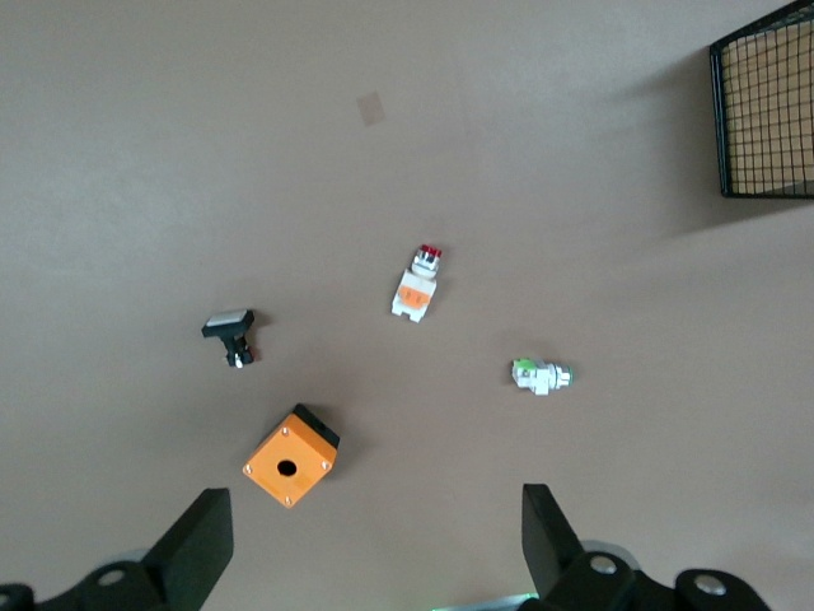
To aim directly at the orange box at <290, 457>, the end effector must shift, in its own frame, down.
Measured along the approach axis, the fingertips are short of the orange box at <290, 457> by 15 in.
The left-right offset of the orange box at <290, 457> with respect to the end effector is 5 in left.
